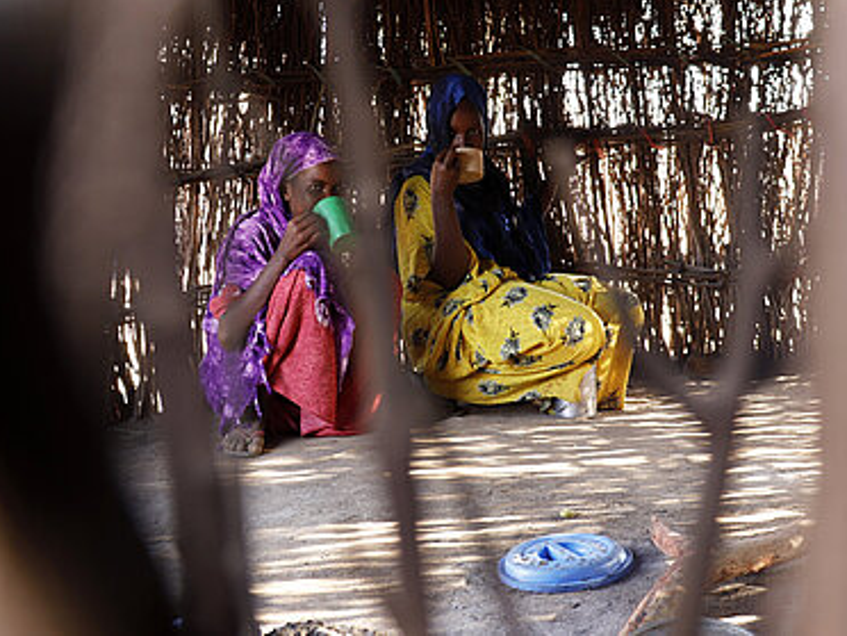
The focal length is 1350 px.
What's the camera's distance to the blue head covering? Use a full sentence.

The blue head covering is at a depth of 12.3 feet.

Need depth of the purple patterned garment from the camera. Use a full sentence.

The purple patterned garment lies at roughly 10.8 feet from the camera.

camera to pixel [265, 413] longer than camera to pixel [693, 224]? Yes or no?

no

